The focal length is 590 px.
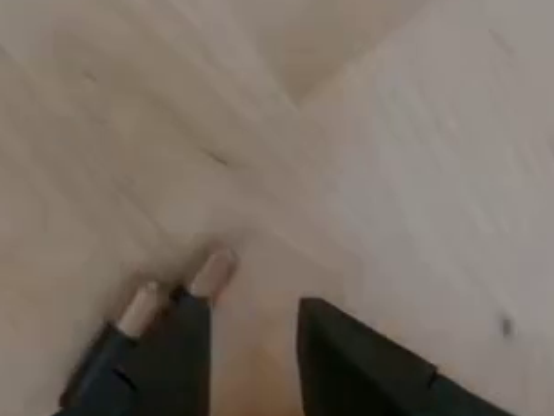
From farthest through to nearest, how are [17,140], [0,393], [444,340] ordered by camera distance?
[444,340]
[0,393]
[17,140]

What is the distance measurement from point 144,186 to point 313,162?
42 mm

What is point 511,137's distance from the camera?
0.516ft

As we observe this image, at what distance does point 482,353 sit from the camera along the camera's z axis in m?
0.178

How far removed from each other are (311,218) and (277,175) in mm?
15

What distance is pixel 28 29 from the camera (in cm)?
12.6

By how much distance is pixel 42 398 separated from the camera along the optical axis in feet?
0.515

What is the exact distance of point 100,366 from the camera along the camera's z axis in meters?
0.152

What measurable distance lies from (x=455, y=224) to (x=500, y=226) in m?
0.013

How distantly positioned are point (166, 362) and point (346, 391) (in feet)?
0.081

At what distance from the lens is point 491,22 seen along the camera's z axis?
0.147 metres

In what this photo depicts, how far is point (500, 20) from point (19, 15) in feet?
0.366

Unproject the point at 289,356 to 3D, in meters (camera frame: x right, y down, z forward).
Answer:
(0.003, 0.042, 0.167)

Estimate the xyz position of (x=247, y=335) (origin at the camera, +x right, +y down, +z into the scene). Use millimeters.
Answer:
(-8, 35, 162)

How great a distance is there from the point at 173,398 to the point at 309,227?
0.304 feet

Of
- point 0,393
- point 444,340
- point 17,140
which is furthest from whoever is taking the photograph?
point 444,340

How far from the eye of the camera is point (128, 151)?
139 millimetres

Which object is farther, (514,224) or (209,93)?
(514,224)

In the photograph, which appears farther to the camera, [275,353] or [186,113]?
[275,353]

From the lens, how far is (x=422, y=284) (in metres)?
0.167

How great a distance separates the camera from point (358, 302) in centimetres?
16.5

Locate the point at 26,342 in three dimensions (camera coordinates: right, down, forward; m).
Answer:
(-0.067, 0.036, 0.150)
